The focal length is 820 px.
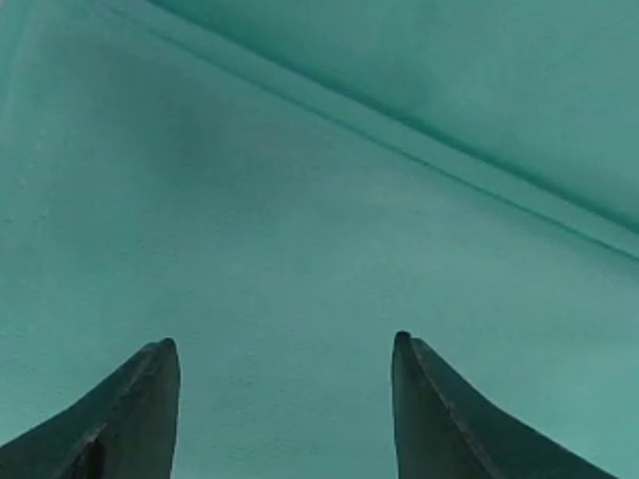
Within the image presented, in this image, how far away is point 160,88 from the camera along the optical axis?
0.160 meters

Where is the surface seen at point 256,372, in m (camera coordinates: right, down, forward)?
(-0.015, 0.031, 0.191)

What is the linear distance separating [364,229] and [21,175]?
0.073 metres

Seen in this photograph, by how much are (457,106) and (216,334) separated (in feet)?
0.241

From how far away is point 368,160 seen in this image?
17.5 cm

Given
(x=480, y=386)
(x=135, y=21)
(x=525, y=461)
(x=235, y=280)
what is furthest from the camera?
(x=480, y=386)

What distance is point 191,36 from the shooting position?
0.157 metres

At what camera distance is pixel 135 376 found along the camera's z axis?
0.402ft

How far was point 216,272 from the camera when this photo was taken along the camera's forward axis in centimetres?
17.9

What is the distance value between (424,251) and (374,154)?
2.7cm

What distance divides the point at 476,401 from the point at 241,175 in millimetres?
77

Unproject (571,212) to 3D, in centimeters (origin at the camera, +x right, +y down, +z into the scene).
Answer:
(5.8, -0.6, 18.9)

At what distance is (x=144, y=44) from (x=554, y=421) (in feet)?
0.463

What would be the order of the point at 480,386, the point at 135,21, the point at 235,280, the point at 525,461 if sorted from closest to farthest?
the point at 525,461, the point at 135,21, the point at 235,280, the point at 480,386

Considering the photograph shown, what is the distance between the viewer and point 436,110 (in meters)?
0.173

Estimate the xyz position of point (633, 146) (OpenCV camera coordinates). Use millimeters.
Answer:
(71, -21, 185)

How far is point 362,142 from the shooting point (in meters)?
0.173

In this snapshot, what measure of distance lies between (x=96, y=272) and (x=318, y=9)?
0.072 meters

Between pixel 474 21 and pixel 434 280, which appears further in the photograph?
pixel 434 280

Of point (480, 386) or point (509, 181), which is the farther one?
point (480, 386)

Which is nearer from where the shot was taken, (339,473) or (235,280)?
(235,280)

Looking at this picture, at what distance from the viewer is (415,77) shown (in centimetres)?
16.9

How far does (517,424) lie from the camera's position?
0.344 ft
